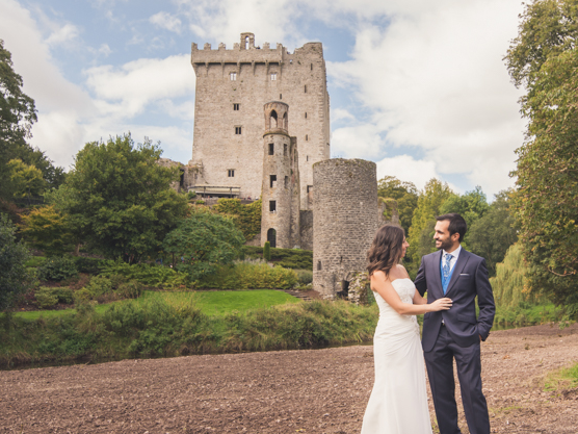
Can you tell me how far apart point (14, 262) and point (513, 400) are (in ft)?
48.0

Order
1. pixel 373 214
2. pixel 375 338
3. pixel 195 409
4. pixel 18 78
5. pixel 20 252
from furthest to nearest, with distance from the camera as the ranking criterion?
pixel 18 78 → pixel 373 214 → pixel 20 252 → pixel 195 409 → pixel 375 338

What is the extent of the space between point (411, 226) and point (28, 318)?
142 feet

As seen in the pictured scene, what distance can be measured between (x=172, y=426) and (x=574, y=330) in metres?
14.2

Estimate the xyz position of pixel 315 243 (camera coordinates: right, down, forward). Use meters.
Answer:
(1.44, 1.39, 26.64)

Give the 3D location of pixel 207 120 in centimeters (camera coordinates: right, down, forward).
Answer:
(-913, -1091, 5874)

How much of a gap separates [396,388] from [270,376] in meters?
7.10

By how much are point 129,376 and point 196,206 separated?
2668 centimetres

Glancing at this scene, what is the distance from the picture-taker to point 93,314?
54.1ft

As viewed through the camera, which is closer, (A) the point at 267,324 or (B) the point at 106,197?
(A) the point at 267,324

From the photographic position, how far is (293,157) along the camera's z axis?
1742 inches

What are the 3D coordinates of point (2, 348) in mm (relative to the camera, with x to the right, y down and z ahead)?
(-8201, 3792, 15103)

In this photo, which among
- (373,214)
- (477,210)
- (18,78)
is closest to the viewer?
(373,214)

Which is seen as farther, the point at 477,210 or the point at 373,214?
the point at 477,210

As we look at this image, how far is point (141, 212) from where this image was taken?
2675cm

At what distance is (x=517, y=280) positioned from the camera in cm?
2100

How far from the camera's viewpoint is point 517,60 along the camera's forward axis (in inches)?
678

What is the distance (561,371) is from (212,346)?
451 inches

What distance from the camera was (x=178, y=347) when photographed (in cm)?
1602

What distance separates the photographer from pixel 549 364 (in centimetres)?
799

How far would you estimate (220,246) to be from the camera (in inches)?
1099

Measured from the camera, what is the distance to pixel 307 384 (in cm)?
900

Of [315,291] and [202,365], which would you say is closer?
[202,365]
